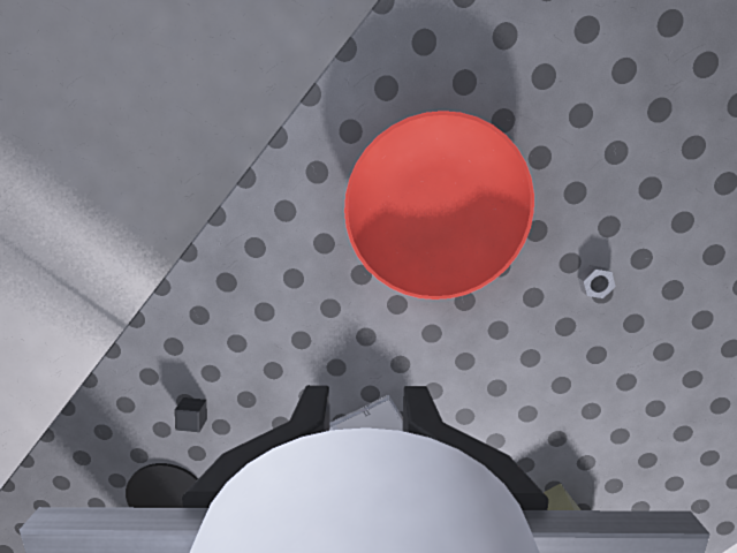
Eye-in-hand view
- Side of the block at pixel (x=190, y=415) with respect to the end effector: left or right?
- left
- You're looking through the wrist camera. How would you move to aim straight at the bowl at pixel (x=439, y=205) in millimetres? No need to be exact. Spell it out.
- sixty-three millimetres to the right / ten millimetres up
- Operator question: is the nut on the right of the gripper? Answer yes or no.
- yes
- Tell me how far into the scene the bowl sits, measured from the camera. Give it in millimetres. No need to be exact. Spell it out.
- four hundred nine millimetres
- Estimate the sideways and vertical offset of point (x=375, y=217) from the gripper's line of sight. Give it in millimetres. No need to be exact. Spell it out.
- seven millimetres to the right / one millimetre up
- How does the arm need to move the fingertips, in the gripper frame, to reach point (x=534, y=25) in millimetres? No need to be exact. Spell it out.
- one hundred thirty-two millimetres to the right / one hundred fifty-two millimetres up / two hundred ninety-eight millimetres forward
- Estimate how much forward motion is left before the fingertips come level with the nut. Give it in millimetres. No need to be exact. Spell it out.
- two hundred ninety-three millimetres
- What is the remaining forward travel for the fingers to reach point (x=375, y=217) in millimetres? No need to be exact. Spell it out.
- two hundred ninety-four millimetres
